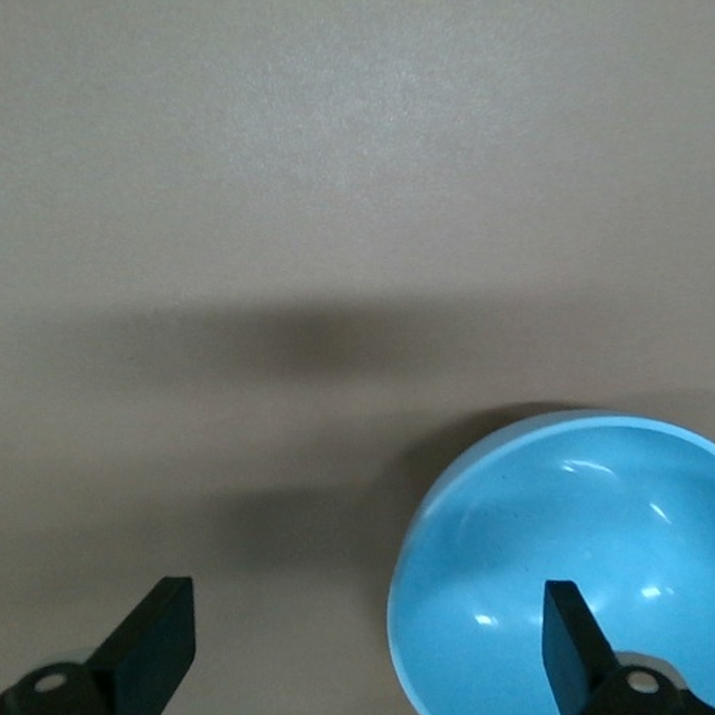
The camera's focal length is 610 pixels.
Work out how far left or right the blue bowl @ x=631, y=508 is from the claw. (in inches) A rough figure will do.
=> 4 to the right
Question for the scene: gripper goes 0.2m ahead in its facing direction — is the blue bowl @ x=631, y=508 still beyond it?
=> No.
